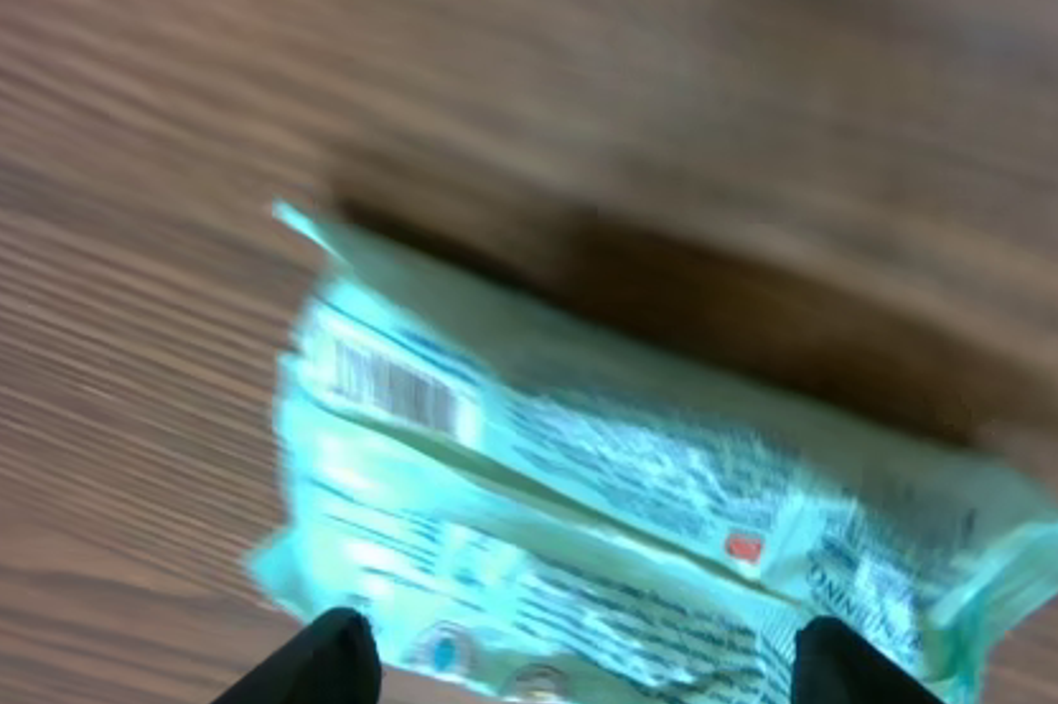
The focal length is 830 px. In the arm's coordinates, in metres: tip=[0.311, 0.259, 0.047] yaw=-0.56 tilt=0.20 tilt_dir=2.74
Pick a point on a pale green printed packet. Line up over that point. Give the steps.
Pale green printed packet: pixel (588, 512)
Going straight down, the gripper lands at: (634, 490)
Gap right in the image ≈ -0.007 m
Gap up in the image ≈ -0.006 m
Image right, in the arm's axes = (cos(yaw), sin(yaw)) = (cos(-0.56), sin(-0.56)) = (0.847, -0.531)
Image up, in the arm's axes = (-sin(yaw), cos(yaw)) = (0.531, 0.847)
Move = gap right × image right + gap up × image up = -0.007 × (0.847, -0.531) + (-0.006) × (0.531, 0.847) = (-0.009, -0.001) m
Target = tip + move = (0.311, 0.259) + (-0.009, -0.001) = (0.302, 0.258) m
Distance to move = √((-0.009)² + (-0.001)²) = 0.009 m
Lined up to begin with (within 0.02 m)? 0.009 < 0.02, so yes
